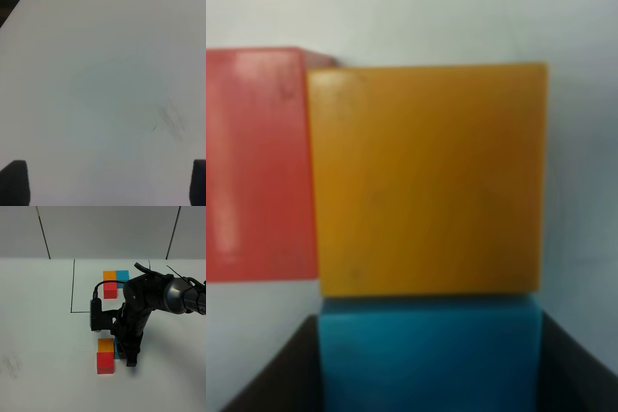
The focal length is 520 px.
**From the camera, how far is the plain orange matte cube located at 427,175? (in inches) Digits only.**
3.8

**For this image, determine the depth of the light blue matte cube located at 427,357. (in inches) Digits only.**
3.8

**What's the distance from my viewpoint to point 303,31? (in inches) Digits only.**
4.8

